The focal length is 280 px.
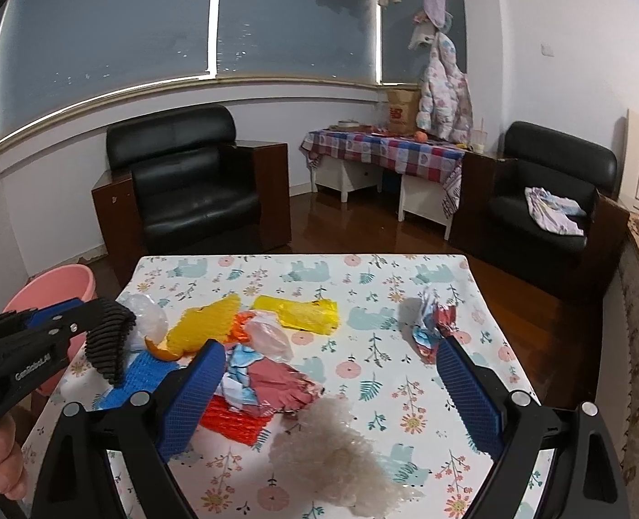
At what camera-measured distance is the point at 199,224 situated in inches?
43.25

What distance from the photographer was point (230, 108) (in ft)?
5.397

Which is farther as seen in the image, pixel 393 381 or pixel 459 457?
pixel 393 381

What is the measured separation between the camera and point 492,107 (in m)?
1.428

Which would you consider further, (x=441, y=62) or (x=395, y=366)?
(x=441, y=62)

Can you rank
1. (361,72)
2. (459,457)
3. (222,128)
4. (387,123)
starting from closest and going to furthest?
(459,457), (222,128), (387,123), (361,72)

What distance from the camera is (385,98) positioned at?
7.575ft

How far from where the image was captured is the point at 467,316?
293mm

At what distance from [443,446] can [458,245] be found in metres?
1.454

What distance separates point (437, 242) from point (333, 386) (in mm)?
1499

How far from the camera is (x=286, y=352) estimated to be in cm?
24.8

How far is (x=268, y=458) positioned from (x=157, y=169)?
5.024 feet

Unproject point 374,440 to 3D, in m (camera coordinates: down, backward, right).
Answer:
(0.141, -0.181, 0.041)

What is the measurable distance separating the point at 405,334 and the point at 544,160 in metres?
1.695

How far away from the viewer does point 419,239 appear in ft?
5.147

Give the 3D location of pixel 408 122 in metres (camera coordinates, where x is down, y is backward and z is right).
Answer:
(-0.957, -1.712, 0.609)

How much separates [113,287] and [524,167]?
2438 mm

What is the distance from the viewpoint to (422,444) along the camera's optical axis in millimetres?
172

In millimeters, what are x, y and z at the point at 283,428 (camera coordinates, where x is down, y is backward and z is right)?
(135, -194, -30)

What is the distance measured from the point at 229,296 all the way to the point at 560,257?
133.0 cm

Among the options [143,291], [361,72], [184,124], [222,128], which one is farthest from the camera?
[361,72]

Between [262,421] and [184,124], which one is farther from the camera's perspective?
[184,124]

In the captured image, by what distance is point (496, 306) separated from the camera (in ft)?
3.308
